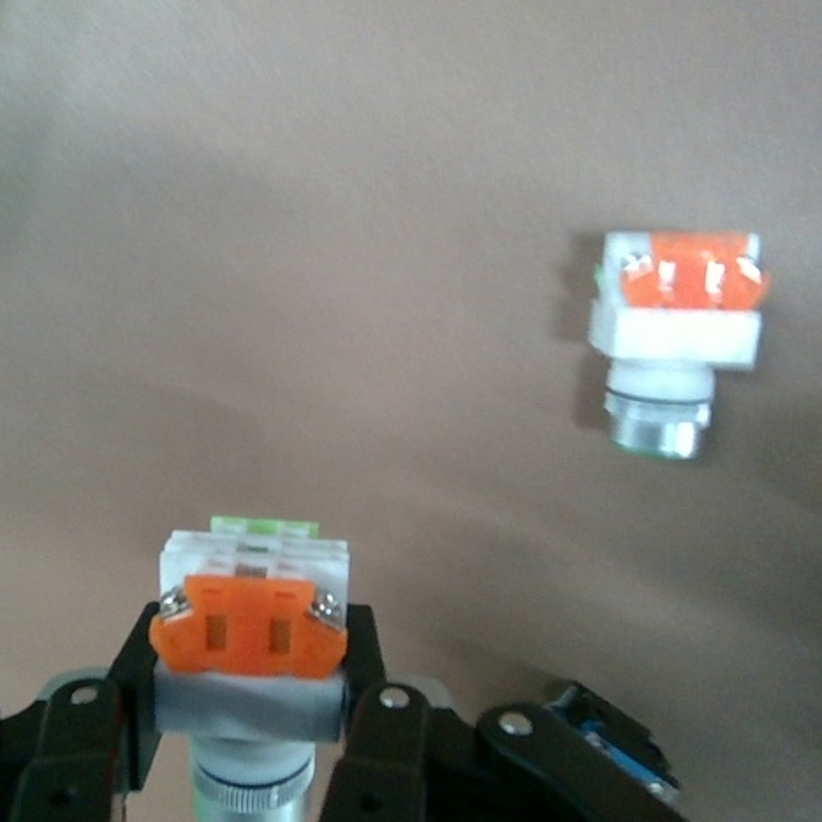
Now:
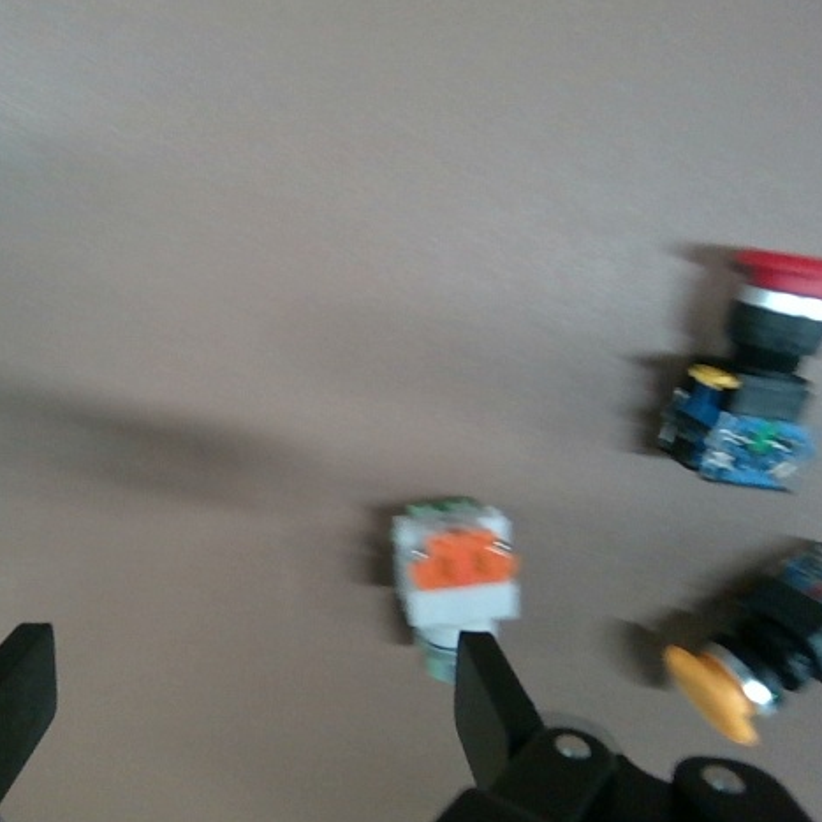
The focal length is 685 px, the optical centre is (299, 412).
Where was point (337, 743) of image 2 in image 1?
[469, 537]
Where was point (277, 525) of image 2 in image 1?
[451, 234]
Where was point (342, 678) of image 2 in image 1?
[491, 452]
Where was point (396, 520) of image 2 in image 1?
[600, 250]
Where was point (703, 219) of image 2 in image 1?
out of view
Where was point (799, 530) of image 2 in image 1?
out of view
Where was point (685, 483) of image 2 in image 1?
out of view
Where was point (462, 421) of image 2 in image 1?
[712, 124]
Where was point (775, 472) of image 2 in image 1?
out of view
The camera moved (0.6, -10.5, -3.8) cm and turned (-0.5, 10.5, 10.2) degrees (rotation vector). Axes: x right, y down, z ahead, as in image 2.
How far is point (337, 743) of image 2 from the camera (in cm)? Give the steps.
Match in image 1: (469, 537)
Lens distortion: small
With the camera's turn undone = (469, 537) rotated by (0.5, -10.5, -10.2) degrees = (359, 507)
Parallax in y = 507 - 743 = -236 px
Pixels from centre = 507 - 412 = 95 px
Depth = (focal length · move down - pixels from centre · move ahead) / parallax = (685 · (-10.5) - 95 · (-3.8)) / (-236) = (-7192.5 - (-361)) / (-236) = -6831.5 / (-236) = 28.9 cm
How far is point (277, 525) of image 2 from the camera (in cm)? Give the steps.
Match in image 1: (451, 234)
Lens distortion: small
With the camera's turn undone = (451, 234) rotated by (0.5, -10.5, -10.2) degrees = (290, 218)
Parallax in y = 218 - 525 = -307 px
Pixels from centre = 218 - 412 = -194 px
Depth = (focal length · move down - pixels from centre · move ahead) / parallax = (685 · (-10.5) - (-194) · (-3.8)) / (-307) = (-7192.5 - 737.2) / (-307) = -7929.7 / (-307) = 25.8 cm
